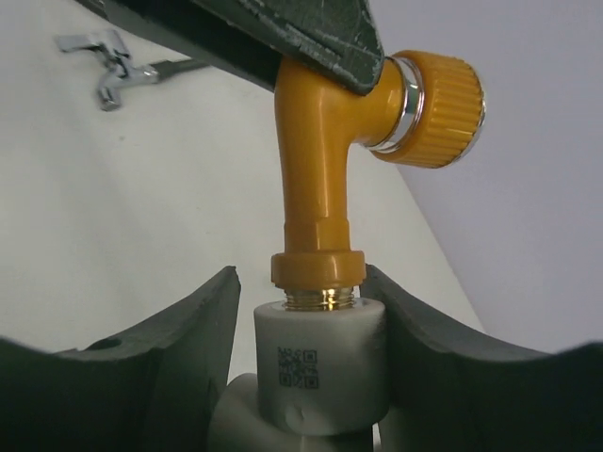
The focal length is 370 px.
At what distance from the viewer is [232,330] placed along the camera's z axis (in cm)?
13.7

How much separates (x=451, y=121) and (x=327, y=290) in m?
0.07

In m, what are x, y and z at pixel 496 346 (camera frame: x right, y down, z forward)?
(0.038, 0.023, 0.072)

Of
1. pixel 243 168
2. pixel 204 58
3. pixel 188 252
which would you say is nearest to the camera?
pixel 204 58

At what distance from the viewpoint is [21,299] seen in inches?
11.64

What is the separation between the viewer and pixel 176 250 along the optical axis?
38.5 cm

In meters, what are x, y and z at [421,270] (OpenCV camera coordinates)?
(0.205, 0.069, 0.631)

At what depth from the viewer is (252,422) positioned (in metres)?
0.10

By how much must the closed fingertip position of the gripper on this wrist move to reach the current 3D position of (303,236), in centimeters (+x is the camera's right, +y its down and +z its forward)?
(0.2, -1.6, -4.8)

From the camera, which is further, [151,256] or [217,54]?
[151,256]

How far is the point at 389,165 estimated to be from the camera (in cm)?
66.5

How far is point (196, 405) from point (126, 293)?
288mm

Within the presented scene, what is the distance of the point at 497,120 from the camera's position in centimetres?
53.7

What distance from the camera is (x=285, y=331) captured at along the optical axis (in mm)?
96

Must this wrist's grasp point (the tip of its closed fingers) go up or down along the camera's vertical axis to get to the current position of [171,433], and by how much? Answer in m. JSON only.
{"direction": "down", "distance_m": 0.024}

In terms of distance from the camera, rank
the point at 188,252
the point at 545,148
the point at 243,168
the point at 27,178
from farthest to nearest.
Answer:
the point at 545,148 > the point at 243,168 > the point at 188,252 > the point at 27,178

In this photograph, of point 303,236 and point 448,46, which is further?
point 448,46

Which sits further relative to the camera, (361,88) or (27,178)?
(27,178)

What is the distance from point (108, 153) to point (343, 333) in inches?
14.24

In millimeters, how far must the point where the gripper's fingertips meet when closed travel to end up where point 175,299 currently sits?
259

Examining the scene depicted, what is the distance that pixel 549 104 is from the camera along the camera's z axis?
488mm

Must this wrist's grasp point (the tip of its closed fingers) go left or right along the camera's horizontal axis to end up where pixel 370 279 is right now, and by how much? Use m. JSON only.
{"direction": "right", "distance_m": 0.025}

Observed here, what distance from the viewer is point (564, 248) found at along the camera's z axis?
547mm

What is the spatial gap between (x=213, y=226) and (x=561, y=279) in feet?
1.75

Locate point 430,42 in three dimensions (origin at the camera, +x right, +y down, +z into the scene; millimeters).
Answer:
(193, -285, 553)

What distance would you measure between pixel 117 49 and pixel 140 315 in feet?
0.91

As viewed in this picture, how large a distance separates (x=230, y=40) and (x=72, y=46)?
1.143ft
